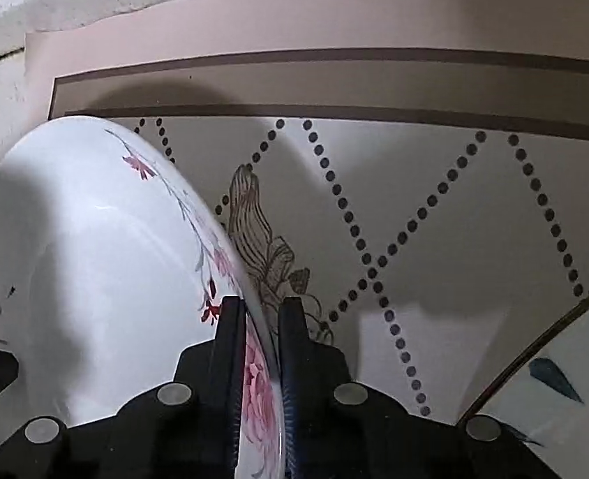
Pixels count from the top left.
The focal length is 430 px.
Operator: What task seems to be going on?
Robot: Gripping or moving a floral plate
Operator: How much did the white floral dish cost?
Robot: Can't tell from the photo
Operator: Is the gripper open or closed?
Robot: Nearly closed, with the rim between its fingers
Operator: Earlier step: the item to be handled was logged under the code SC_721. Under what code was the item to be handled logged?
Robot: The item was logged under the code SC_721.
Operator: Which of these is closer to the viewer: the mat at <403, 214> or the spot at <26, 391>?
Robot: The mat at <403, 214>.
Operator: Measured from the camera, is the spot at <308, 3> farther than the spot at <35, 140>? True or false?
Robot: False.
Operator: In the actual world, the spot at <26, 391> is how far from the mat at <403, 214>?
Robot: Around 21.4 centimetres.
